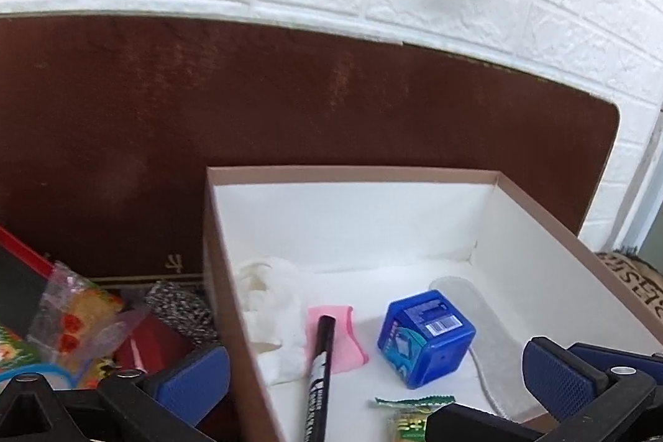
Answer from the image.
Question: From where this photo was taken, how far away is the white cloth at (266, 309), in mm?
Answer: 347

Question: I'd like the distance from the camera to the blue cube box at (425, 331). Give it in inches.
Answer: 13.7

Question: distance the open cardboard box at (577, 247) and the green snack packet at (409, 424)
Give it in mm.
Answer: 216

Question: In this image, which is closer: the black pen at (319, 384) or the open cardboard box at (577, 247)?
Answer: black pen

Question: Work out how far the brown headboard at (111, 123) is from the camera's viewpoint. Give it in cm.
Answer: 30.1

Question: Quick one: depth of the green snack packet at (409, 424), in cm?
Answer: 31.1

